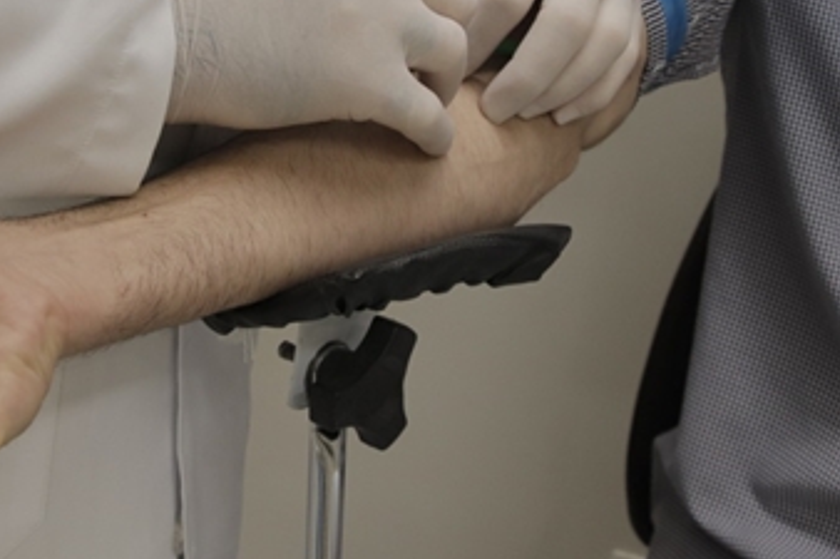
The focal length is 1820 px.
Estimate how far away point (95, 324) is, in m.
0.694
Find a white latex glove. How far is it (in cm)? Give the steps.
Location: (319, 21)
Edge pixels: (177, 21), (468, 18)
Apparent size = √((468 − 177)² + (21 − 18)²) = 291 px
Physical size ≈ 12.0 cm
Distance from the camera = focal length × physical size / apparent size = 1820 × 12.0 / 291 = 75.1 cm
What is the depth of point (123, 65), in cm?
70.6
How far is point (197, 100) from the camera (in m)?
0.753
